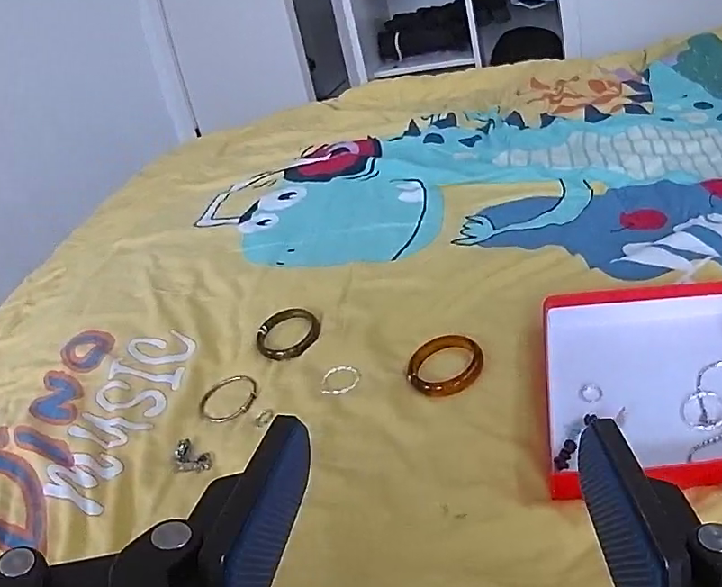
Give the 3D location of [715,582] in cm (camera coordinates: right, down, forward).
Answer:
(4.8, 4.2, 5.9)

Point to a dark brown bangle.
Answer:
[290,334]

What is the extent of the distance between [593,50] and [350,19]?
30.34 inches

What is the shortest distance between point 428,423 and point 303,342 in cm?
19.3

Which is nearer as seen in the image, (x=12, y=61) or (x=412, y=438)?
(x=412, y=438)

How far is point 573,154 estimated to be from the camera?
0.816 meters

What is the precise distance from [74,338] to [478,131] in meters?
0.778

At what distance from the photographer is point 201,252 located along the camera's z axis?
86.5 centimetres

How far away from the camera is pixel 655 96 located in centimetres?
94.4

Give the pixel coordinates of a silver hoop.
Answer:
[230, 397]

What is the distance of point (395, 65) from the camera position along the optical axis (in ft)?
5.856

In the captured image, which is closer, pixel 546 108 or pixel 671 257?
pixel 671 257

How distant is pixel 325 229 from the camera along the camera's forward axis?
0.822 m

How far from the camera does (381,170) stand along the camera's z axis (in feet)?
3.091

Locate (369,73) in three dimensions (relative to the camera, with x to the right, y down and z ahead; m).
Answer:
(0.013, -0.721, 1.729)

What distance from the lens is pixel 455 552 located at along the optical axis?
1.202ft

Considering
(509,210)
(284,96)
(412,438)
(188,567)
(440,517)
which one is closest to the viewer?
(188,567)

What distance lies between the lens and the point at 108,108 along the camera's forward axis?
217.9 centimetres

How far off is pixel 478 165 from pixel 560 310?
1.364ft

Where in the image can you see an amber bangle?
(446, 365)
